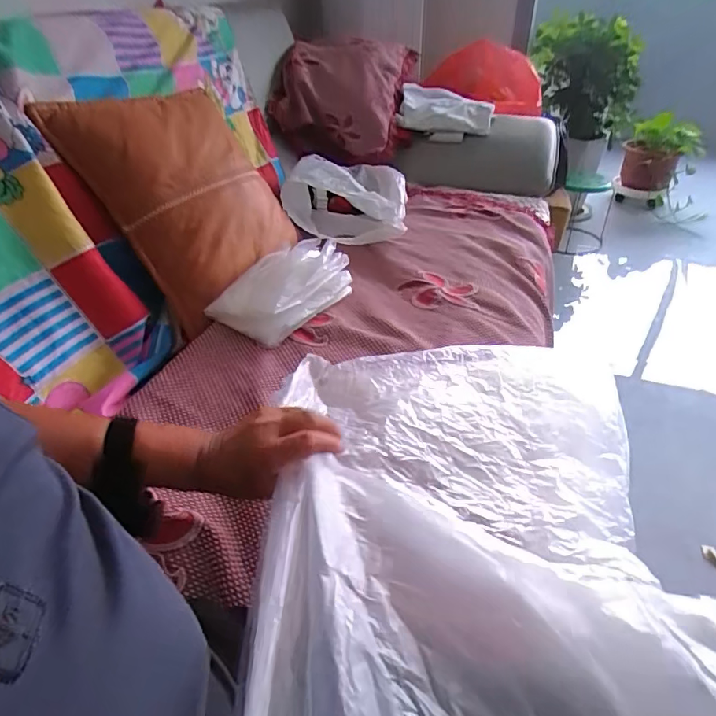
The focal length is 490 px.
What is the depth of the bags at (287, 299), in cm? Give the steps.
Endpoints: (219, 322), (332, 242)
Actual span ≈ 23.2 cm
Span in the image = √((332 - 219)² + (322 - 242)²) = 138 px
Depth = focal length · actual span / span in the image = 490 · 23.2 / 138 = 82.4 cm
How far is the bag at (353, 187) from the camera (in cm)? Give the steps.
Endpoints: (280, 192), (406, 211)
Actual span ≈ 28.5 cm
Span in the image = √((406 - 280)² + (211 - 192)²) = 127 px
Depth = focal length · actual span / span in the image = 490 · 28.5 / 127 = 110.0 cm
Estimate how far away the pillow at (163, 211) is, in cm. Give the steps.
Endpoints: (31, 103), (197, 336)
Actual span ≈ 48.9 cm
Span in the image = √((197 - 31)² + (336 - 103)²) = 286 px
Depth = focal length · actual span / span in the image = 490 · 48.9 / 286 = 83.8 cm
